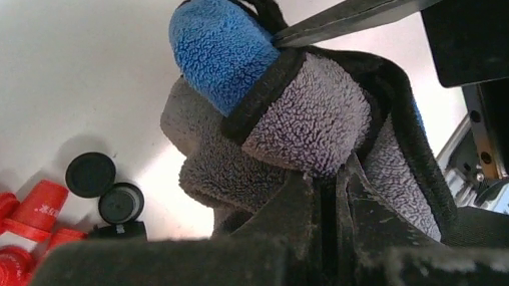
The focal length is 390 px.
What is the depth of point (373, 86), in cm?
14.5
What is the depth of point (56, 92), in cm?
35.2
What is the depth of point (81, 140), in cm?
34.9
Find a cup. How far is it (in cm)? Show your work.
Pixel: (31, 221)
Edges: (22, 202), (56, 217)
Size in pixels = √((56 - 22)² + (217 - 202)²) = 37 px
Physical size ≈ 2.7 cm
Depth = focal length × physical size / size in pixels = 390 × 2.7 / 37 = 28.5 cm
